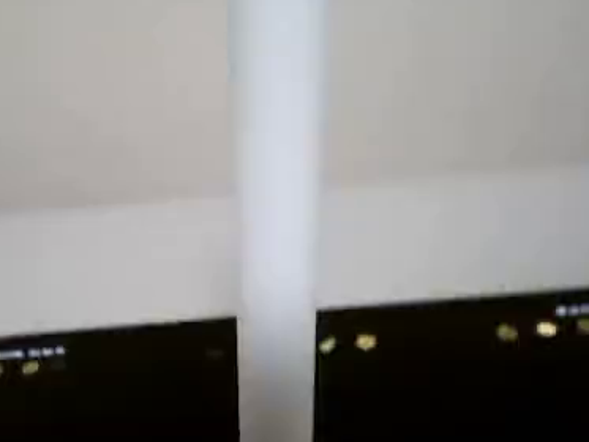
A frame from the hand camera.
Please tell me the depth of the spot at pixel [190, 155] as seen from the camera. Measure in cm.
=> 28.5 centimeters
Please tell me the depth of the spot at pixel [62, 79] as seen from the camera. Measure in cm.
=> 26.5 centimeters
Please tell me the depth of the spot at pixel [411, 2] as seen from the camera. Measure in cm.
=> 26.7 centimeters
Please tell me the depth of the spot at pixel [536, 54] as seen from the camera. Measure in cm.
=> 27.8 centimeters
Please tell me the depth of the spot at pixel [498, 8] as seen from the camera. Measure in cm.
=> 27.0 centimeters
